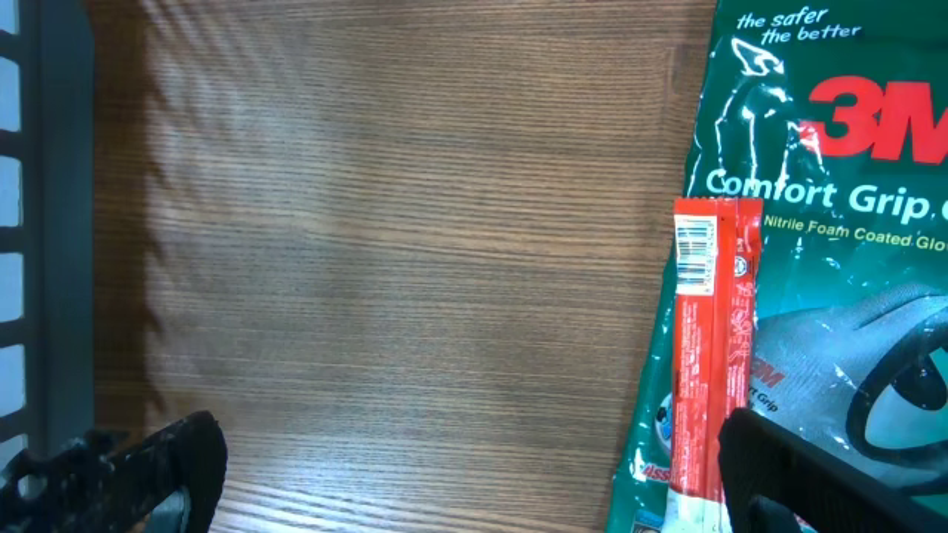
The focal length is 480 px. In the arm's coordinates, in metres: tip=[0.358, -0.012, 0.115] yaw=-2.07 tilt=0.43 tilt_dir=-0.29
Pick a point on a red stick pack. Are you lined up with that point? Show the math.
Red stick pack: pixel (719, 221)
Going straight down, the gripper lands at: (499, 332)
Gap right in the picture ≈ 0.088 m
Gap up in the picture ≈ 0.049 m
Picture right, in the arm's axes = (cos(yaw), sin(yaw)) = (cos(-2.07), sin(-2.07)) = (-0.479, -0.878)
Picture up, in the arm's axes = (-sin(yaw), cos(yaw)) = (0.878, -0.479)
Move = gap right × picture right + gap up × picture up = 0.088 × (-0.479, -0.878) + 0.049 × (0.878, -0.479) = (0.001, -0.101) m
Target = tip + move = (0.358, -0.012) + (0.001, -0.101) = (0.359, -0.113) m
Distance to move = √(0.001² + (-0.101)²) = 0.101 m
Lined up (within 0.02 m)? 0.101 ≥ 0.02, so no
